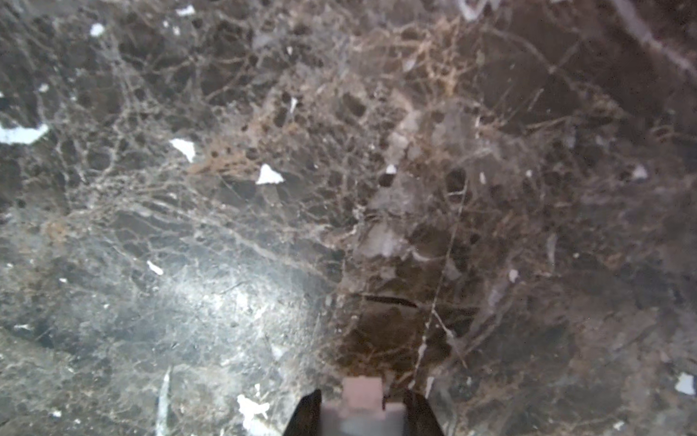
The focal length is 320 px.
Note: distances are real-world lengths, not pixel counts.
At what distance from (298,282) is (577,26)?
108mm

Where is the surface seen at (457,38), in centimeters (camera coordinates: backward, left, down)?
(-9.2, -3.1, -4.8)

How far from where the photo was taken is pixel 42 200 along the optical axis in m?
0.11

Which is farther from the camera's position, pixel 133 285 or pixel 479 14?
pixel 133 285

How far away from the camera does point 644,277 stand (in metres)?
0.10

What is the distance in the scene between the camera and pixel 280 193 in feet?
0.34

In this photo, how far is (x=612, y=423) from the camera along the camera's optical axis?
10.3cm

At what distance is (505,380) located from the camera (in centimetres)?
10.5

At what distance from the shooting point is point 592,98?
3.56 inches

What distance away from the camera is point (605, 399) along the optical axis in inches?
4.03

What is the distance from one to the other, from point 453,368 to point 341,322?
41 millimetres

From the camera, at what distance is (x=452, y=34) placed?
0.302 ft

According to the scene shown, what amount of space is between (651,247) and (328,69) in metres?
0.11

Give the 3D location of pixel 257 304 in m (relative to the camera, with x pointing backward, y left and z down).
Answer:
(-0.110, 0.031, 0.028)

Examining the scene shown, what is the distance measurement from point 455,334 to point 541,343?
28 millimetres

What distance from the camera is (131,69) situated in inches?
4.06

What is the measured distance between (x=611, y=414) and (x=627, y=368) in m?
0.02

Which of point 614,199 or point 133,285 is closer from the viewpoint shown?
point 614,199

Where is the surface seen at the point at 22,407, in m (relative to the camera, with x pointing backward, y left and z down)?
(-0.127, 0.128, 0.070)
